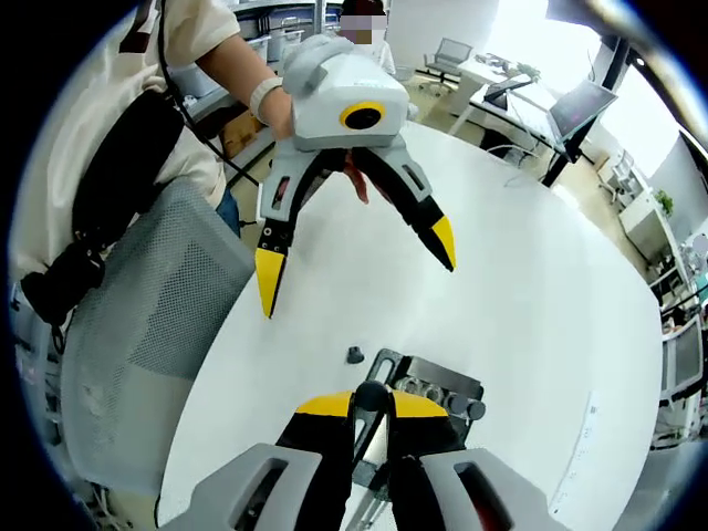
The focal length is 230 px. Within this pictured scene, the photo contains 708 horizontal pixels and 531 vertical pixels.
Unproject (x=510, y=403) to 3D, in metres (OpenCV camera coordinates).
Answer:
(0.188, 0.157, 0.231)

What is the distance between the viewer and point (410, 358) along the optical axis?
0.704 ft

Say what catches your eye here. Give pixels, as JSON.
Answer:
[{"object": "monitor", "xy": [576, 106]}, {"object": "grey mesh chair", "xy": [144, 332]}]

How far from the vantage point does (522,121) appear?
0.366 m

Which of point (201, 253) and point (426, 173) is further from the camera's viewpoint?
point (426, 173)

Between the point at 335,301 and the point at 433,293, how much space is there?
121 millimetres

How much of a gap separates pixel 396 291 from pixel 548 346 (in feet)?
0.832

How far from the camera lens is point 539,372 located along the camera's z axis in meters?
0.249

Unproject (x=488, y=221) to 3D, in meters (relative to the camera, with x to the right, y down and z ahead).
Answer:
(0.209, -0.102, 0.350)

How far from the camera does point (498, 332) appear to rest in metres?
0.270

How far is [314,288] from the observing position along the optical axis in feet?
0.913

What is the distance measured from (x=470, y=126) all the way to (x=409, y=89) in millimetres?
1184

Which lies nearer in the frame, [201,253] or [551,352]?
[201,253]

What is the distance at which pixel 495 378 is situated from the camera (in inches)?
9.63

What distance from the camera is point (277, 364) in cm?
23.7

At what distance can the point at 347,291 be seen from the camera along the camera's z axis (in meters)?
0.280

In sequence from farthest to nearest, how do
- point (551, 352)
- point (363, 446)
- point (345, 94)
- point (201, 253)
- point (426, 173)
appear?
point (426, 173) → point (551, 352) → point (201, 253) → point (363, 446) → point (345, 94)

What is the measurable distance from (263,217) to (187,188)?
13.1cm
